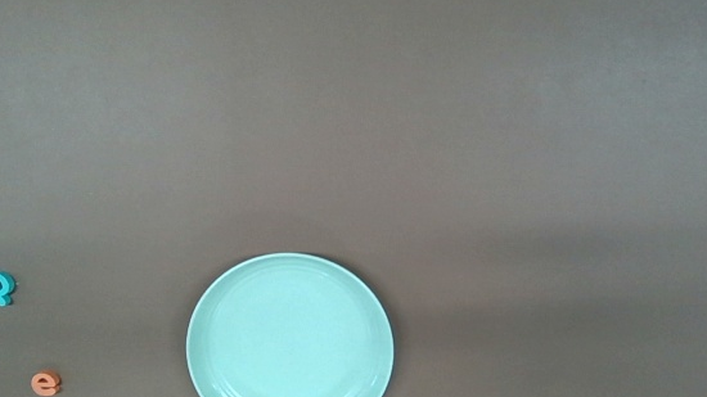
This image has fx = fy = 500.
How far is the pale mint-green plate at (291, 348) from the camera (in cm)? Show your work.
Real size ≈ 19.8 cm
Edges: (187, 350), (392, 350)
Apparent size = 392 - 187 = 205 px
Depth = focal length * real size / apparent size = 500 * 19.8 / 205 = 48.3 cm
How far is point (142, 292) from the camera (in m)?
0.49
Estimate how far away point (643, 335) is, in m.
0.49
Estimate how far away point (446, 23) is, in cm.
43.4
